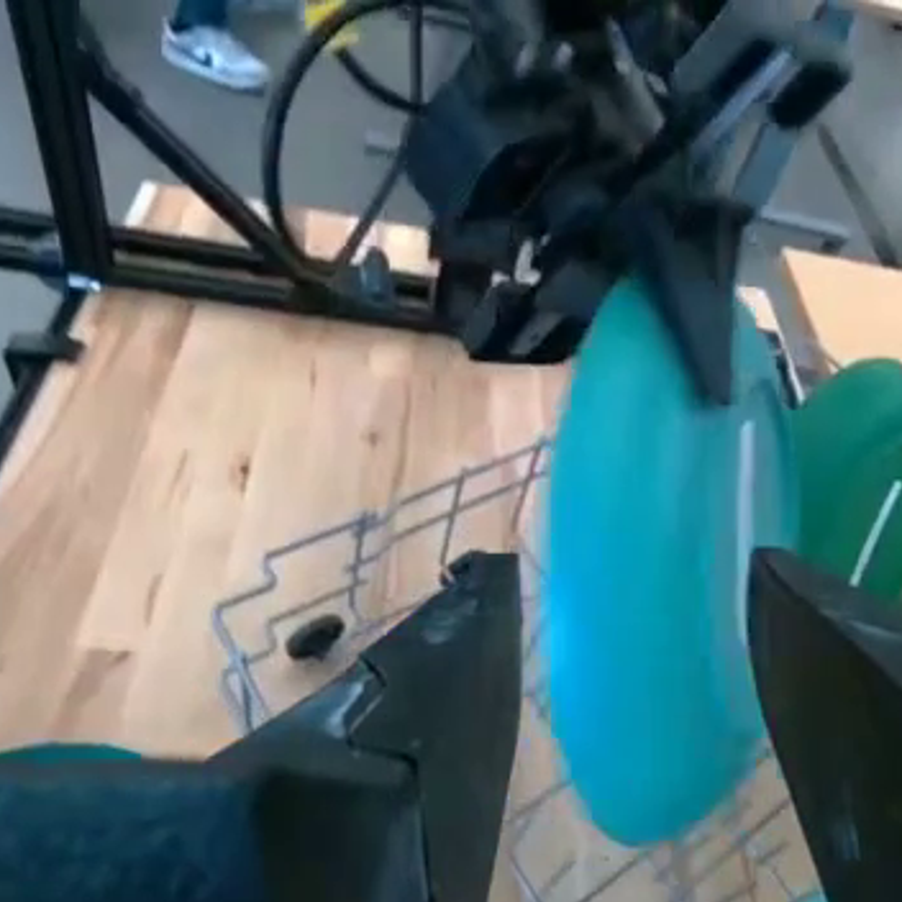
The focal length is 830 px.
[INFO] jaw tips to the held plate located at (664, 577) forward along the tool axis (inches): 5.7
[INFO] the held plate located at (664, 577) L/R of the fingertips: right
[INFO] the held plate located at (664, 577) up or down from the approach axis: down
